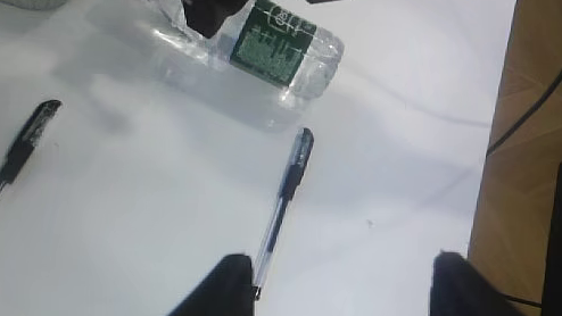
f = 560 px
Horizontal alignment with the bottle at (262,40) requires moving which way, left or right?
Left.

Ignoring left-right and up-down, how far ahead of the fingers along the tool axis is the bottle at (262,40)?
Approx. 35.4 centimeters.

